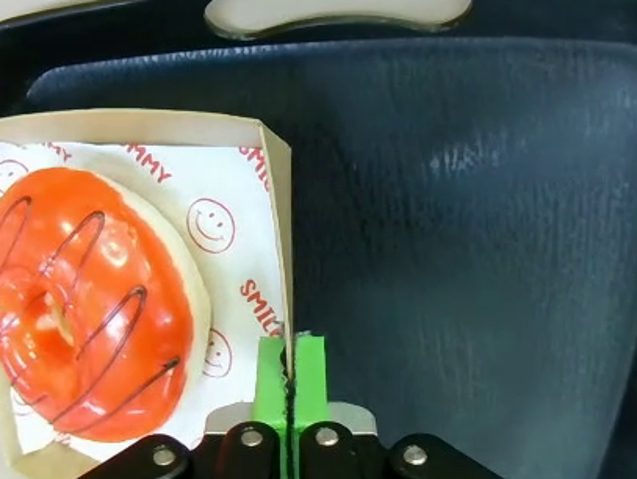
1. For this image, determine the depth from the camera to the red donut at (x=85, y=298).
5.9 inches
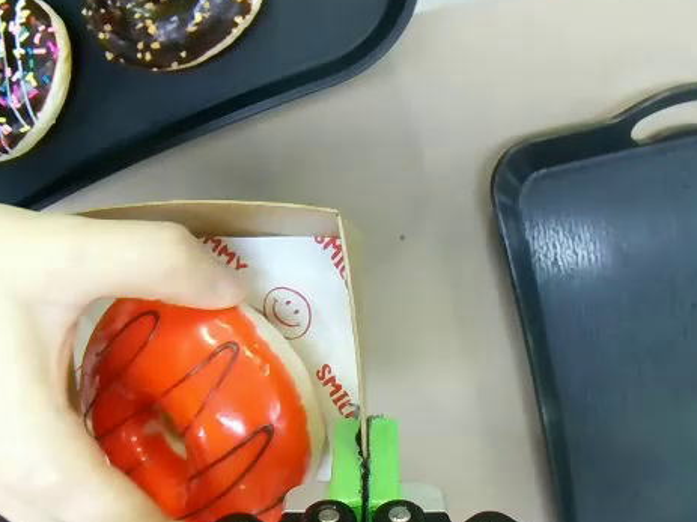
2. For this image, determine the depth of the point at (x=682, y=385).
12.9 inches
